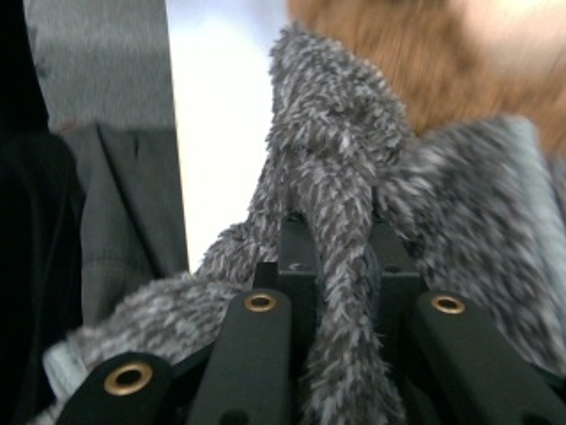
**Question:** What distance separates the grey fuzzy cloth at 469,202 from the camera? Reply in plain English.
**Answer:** That's 0.095 metres.

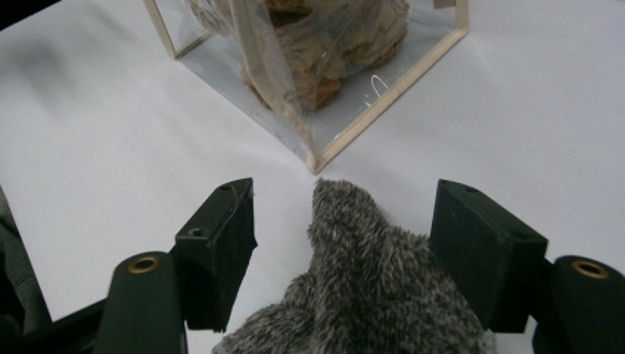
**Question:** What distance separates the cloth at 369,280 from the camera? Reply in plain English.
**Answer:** That's 0.179 metres.

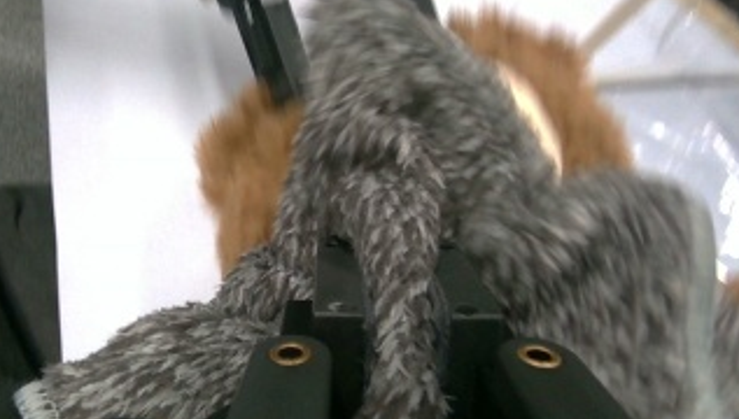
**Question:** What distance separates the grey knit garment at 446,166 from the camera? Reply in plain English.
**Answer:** That's 0.108 metres.

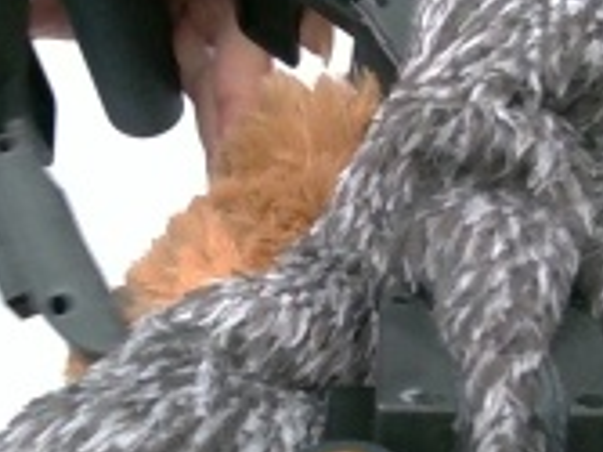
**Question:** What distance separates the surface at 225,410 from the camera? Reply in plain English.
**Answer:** That's 0.086 metres.

